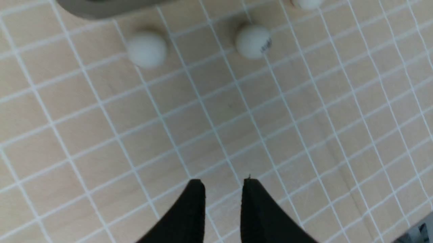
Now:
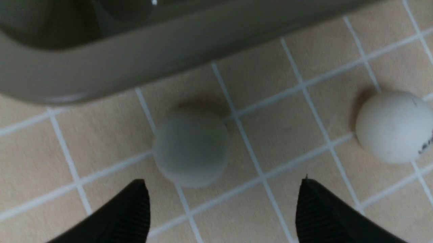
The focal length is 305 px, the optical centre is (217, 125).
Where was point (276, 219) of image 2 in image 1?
[193, 91]
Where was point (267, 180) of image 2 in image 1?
[188, 71]
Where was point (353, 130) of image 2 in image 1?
[234, 45]
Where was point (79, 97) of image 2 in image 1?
[103, 12]
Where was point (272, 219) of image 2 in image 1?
[191, 91]
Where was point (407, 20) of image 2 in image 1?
out of view
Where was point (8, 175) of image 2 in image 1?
[45, 65]
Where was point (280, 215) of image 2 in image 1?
[196, 89]
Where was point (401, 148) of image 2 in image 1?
[254, 51]
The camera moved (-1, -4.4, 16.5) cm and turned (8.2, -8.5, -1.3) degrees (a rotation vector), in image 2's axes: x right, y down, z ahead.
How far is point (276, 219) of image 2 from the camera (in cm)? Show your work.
In image 1: (193, 91)
Lens distortion: small
With the camera's turn undone = (193, 91) rotated by (-8.2, 8.5, 1.3) degrees = (239, 135)
Parallax in y = 135 - 219 = -84 px
Pixels from centre = 135 - 125 = 10 px
Depth = (focal length * move down - pixels from centre * move ahead) / parallax = (305 * (-4.4) - 10 * 16.5) / (-84) = (-1342 - 165) / (-84) = -1507 / (-84) = 17.9 cm
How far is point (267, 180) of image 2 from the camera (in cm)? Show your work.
In image 1: (188, 71)
Lens distortion: small
With the camera's turn undone = (188, 71) rotated by (-8.2, 8.5, 1.3) degrees = (234, 115)
Parallax in y = 115 - 180 = -65 px
Pixels from centre = 115 - 125 = -10 px
Depth = (focal length * move down - pixels from centre * move ahead) / parallax = (305 * (-4.4) - (-10) * 16.5) / (-65) = (-1342 - (-165)) / (-65) = -1177 / (-65) = 18.1 cm
